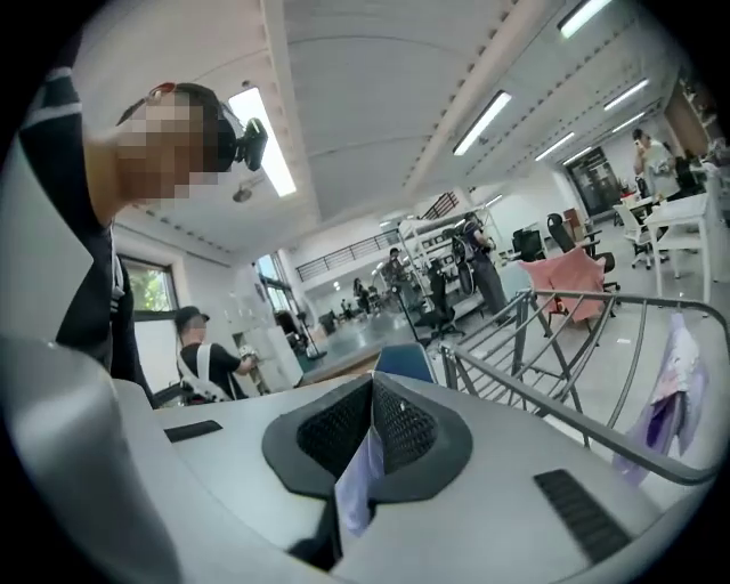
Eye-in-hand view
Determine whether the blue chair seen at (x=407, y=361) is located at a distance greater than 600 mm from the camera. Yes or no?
Yes.
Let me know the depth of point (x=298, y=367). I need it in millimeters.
2791
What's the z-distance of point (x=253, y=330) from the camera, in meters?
1.908
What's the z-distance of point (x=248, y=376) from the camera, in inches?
62.1
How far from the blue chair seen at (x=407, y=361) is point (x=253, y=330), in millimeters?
2010
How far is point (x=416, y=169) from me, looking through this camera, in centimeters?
266.6
